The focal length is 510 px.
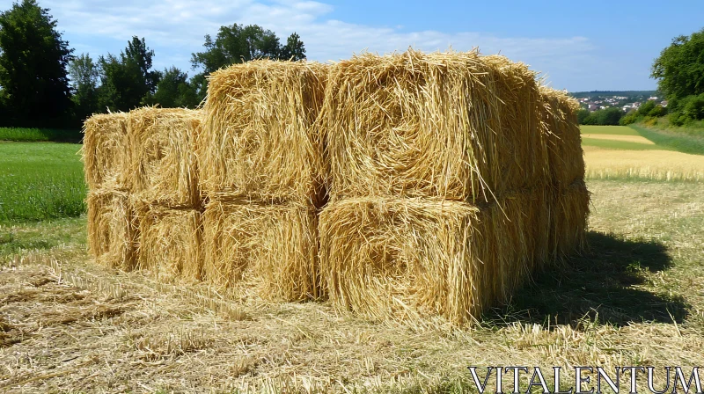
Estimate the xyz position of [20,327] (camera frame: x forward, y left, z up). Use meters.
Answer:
(4.48, 2.90, -1.14)

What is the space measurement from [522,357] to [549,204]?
3387mm

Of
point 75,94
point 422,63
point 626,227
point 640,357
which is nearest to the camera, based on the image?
point 640,357

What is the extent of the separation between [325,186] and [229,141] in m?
1.16

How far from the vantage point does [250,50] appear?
59406mm

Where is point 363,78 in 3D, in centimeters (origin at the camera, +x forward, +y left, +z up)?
(468, -10, 108)

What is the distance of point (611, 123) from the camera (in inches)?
2420

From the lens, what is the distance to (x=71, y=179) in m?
13.3

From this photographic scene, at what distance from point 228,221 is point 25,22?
169ft

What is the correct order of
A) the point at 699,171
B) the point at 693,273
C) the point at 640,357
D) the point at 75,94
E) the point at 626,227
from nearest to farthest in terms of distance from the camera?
1. the point at 640,357
2. the point at 693,273
3. the point at 626,227
4. the point at 699,171
5. the point at 75,94

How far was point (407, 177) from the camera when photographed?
4.57 metres

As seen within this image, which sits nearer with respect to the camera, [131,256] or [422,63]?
[422,63]

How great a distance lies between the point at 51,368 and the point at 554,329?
3.93 meters

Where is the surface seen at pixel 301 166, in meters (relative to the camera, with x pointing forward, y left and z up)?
(5.05, 0.50, 0.30)

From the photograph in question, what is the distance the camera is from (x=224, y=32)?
5894cm

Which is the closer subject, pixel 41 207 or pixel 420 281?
pixel 420 281

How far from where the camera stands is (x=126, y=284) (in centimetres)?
596

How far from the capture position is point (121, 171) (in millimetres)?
6773

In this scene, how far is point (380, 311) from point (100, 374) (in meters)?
2.33

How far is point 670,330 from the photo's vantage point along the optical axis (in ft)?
14.0

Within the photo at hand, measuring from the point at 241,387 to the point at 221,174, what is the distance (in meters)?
2.73

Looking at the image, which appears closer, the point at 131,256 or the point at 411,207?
the point at 411,207

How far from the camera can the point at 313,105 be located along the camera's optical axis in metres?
5.14
